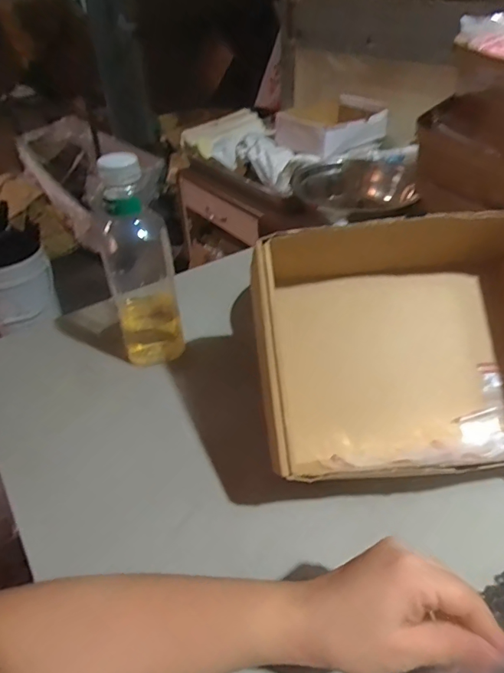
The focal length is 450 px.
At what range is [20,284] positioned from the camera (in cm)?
190.4

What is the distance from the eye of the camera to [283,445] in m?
0.355

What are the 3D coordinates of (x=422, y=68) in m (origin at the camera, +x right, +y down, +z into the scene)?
(0.353, -0.554, 0.932)

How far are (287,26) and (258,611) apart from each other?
51.07 inches

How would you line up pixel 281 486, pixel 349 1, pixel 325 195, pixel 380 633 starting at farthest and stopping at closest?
1. pixel 349 1
2. pixel 325 195
3. pixel 281 486
4. pixel 380 633

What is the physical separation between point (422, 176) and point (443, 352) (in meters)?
0.364

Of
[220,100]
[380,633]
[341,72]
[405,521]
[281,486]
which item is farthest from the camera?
[220,100]

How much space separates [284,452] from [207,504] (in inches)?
4.59

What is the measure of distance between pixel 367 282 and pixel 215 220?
833 mm

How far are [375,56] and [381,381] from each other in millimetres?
848

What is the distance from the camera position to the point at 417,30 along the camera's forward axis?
0.901m

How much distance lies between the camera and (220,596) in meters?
0.296

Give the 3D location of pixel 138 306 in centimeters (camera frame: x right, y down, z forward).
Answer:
(-15.0, -3.9, 59.5)

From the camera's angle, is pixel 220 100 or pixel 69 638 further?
pixel 220 100

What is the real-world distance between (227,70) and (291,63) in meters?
0.795

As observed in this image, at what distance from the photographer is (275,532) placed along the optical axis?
411mm

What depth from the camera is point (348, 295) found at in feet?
1.607

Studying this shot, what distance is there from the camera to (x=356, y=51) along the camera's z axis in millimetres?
1024

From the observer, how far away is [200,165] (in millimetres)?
1191

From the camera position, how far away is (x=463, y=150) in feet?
2.025

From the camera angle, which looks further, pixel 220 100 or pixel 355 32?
pixel 220 100

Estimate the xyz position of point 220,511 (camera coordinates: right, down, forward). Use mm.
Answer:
(-30, 164, 421)

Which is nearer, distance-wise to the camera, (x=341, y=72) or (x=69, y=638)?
(x=69, y=638)
